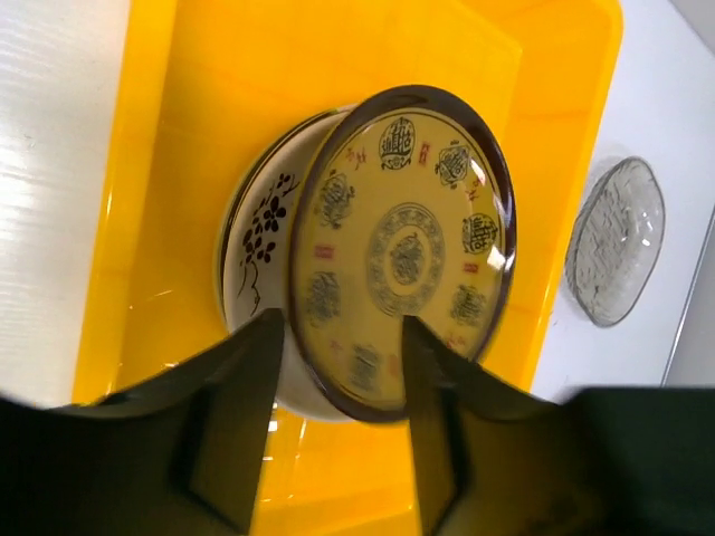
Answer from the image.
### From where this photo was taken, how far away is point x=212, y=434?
78 millimeters.

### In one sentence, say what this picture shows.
A dark two-fingered gripper is over a yellow bin holding two patterned plates, with a clear glass dish on the white surface beside it.

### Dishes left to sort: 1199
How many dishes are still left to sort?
1199 dishes

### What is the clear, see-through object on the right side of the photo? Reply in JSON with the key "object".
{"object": "glass dish"}

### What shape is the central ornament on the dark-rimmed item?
A circle, or ring

